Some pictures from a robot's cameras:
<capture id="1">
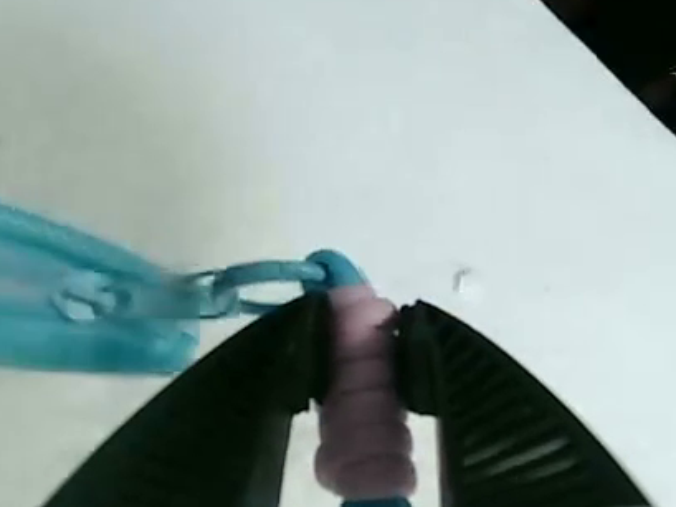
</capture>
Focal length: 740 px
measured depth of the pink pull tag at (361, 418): 5 in.
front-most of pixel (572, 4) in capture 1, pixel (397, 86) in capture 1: Pixel (397, 86) in capture 1.
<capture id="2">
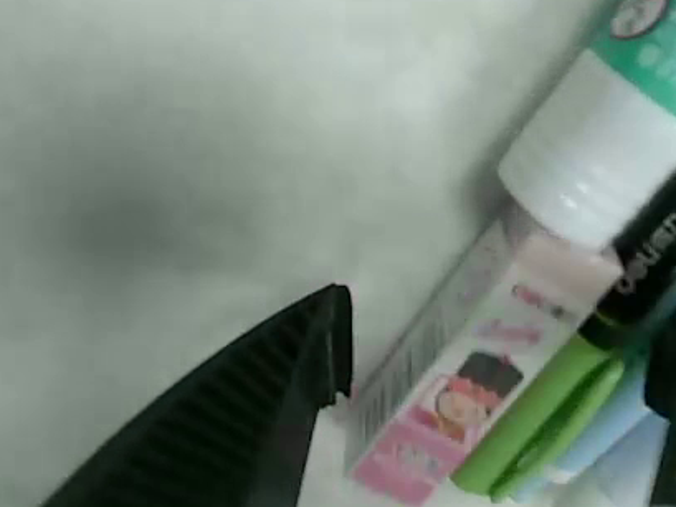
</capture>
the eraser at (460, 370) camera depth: 6 in.
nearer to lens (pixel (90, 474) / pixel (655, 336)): Pixel (90, 474).
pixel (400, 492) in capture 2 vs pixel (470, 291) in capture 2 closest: Pixel (470, 291) in capture 2.
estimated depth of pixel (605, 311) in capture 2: 6 in.
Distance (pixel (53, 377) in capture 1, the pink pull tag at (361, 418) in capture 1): 9 in.
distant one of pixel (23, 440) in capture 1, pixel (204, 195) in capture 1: Pixel (204, 195) in capture 1.
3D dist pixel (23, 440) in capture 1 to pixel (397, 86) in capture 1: 10 in.
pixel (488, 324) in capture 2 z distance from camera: 5 in.
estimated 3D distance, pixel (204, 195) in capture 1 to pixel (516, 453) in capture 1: 12 in.
